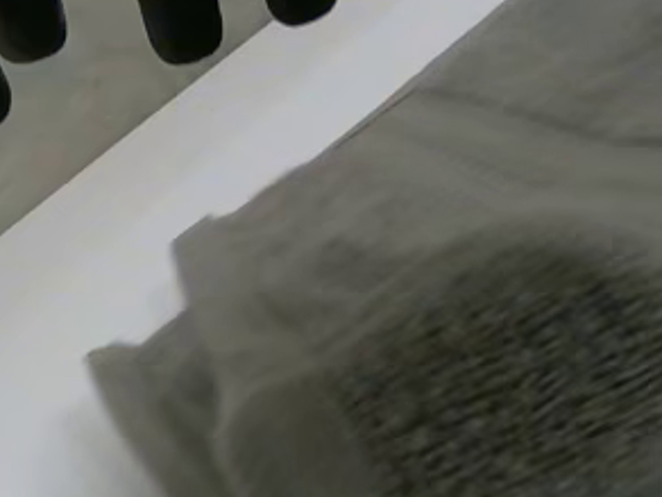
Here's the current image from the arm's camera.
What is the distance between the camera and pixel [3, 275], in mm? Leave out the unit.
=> 456
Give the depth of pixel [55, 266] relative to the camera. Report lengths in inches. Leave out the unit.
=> 16.7
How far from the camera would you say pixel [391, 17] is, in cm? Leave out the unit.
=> 48.6
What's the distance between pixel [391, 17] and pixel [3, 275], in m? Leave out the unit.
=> 0.248
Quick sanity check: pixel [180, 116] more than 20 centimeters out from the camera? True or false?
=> True.
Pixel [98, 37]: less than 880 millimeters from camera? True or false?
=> True.
